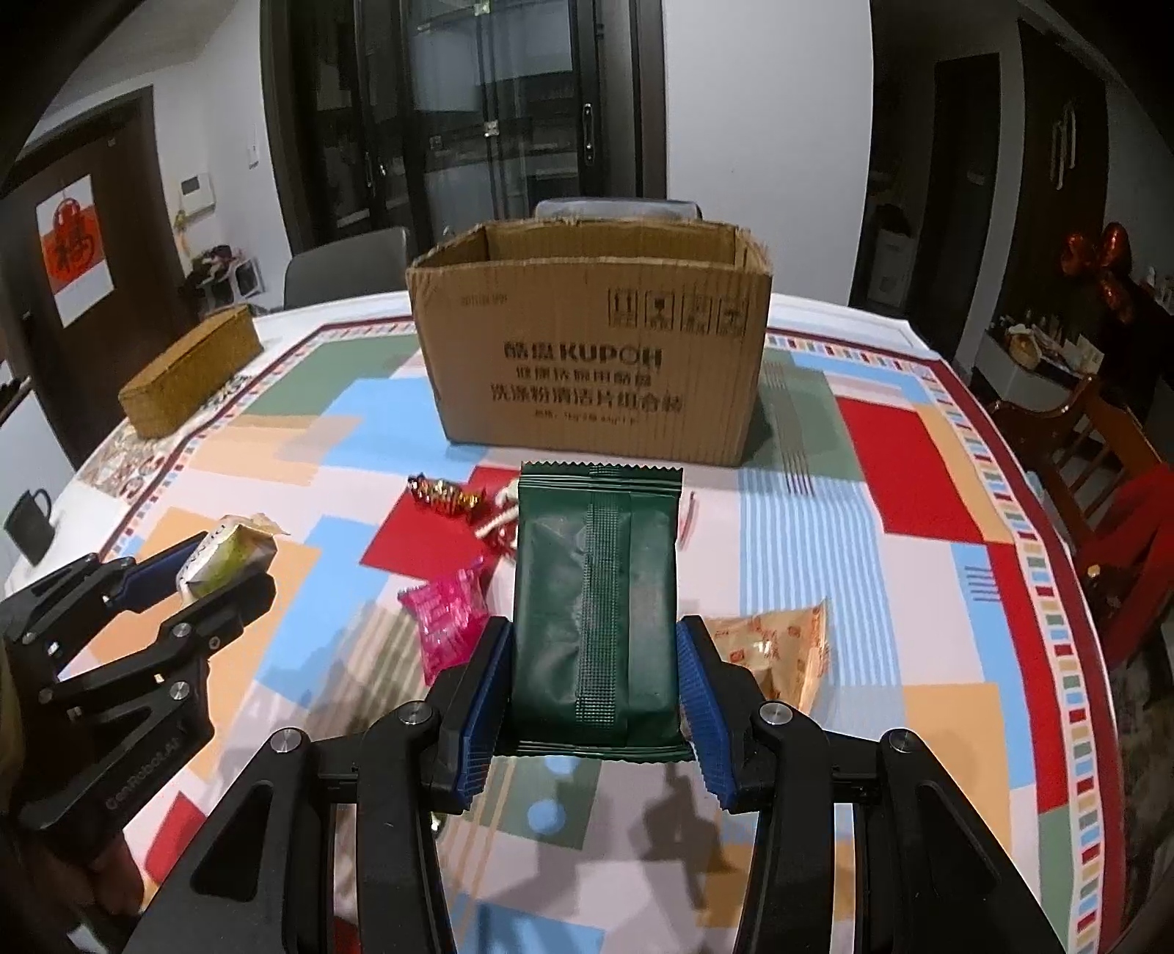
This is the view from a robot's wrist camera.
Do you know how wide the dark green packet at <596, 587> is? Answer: Roughly 4.2 cm.
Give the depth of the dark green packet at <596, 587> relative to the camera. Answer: Roughly 11.8 cm.
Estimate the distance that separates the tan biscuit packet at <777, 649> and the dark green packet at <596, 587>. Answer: Roughly 10.6 cm.
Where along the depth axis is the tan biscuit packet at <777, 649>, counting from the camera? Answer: Roughly 17.7 cm.
